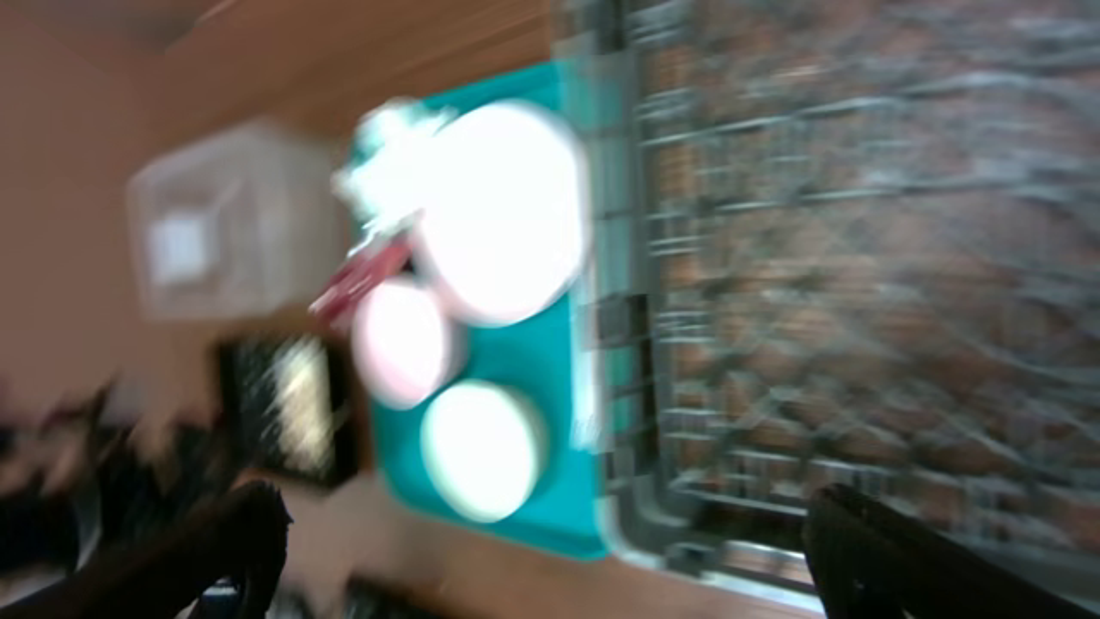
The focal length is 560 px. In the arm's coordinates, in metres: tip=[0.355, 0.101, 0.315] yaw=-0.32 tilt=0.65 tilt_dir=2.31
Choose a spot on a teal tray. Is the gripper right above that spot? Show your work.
Teal tray: at (521, 353)
Going straight down, the gripper lands at: (822, 312)
Gap right in the image ~ -0.242 m
Gap up in the image ~ -0.057 m
Image right, in the arm's axes = (cos(yaw), sin(yaw)) = (cos(-0.32), sin(-0.32)) = (0.949, -0.315)
Image up, in the arm's axes = (-sin(yaw), cos(yaw)) = (0.315, 0.949)
Move = gap right * image right + gap up * image up = -0.242 * (0.949, -0.315) + (-0.057) * (0.315, 0.949) = (-0.248, 0.022) m
Target = tip + move = (0.355, 0.101) + (-0.248, 0.022) = (0.107, 0.123) m
Length of the move = sqrt((-0.248)**2 + 0.022**2) = 0.249 m
Lined up (within 0.02 m)? 0.249 >= 0.02, so no
